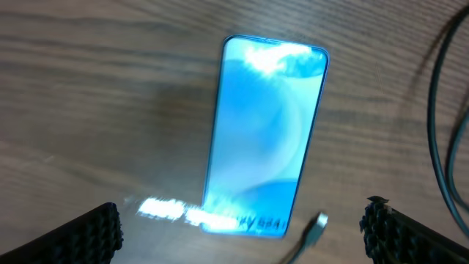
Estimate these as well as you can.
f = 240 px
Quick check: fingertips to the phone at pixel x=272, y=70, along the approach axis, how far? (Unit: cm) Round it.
10
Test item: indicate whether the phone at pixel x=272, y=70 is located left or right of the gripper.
right
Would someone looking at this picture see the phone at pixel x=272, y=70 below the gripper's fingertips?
no
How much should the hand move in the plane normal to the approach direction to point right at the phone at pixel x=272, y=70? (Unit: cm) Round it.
right: 3, then up: 4
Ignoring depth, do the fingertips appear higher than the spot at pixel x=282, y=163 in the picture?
no
